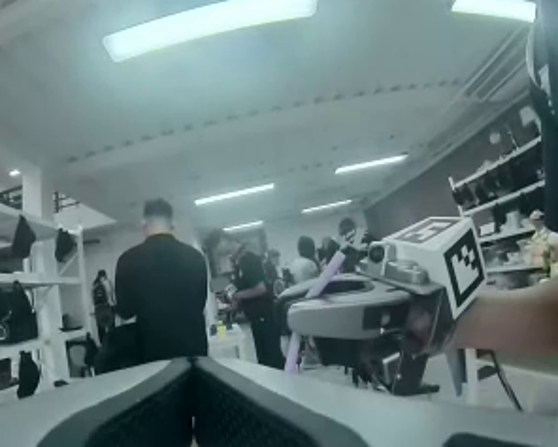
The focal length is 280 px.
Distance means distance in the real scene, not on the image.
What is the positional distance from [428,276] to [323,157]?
15.421 feet

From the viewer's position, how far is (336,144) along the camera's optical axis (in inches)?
174.14

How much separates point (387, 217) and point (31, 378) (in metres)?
7.042

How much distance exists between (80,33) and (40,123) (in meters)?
1.167

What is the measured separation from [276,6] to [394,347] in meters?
1.746

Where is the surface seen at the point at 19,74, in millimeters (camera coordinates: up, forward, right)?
(1193, 1405, -1858)

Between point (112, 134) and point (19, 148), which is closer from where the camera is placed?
point (19, 148)

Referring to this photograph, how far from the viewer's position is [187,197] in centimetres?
488.3

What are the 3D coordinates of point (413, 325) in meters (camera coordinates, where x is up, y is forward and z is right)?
(-0.088, 0.252, 0.123)

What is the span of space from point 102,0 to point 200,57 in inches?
37.81

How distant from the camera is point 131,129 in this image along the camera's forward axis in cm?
262.9

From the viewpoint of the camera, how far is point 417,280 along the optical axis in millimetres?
253

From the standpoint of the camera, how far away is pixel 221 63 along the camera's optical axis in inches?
86.98

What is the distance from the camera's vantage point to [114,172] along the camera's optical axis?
10.661 ft

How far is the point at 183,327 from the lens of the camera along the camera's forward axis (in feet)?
4.710

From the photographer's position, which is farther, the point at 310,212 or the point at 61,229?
the point at 310,212

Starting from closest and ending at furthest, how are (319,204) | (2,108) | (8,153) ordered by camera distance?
(2,108)
(8,153)
(319,204)

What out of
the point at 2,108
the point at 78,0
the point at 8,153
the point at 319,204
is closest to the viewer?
the point at 78,0

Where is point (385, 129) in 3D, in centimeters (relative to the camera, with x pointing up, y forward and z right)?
(138.3, 432.2, 163.7)

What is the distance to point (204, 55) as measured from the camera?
6.747 ft

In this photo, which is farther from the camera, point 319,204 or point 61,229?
point 319,204

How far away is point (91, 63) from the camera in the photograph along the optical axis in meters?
1.655

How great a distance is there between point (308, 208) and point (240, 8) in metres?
4.760
